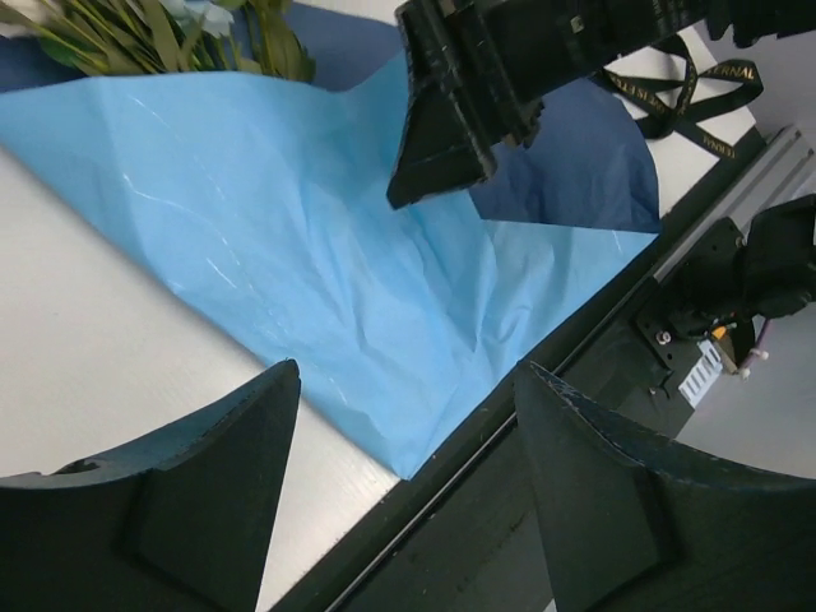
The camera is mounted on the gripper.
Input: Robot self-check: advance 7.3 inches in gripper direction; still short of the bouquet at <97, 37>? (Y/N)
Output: Y
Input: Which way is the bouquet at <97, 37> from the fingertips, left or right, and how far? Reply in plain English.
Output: In the left-right direction, the bouquet at <97, 37> is displaced from the claw by 7.8 inches to the left.
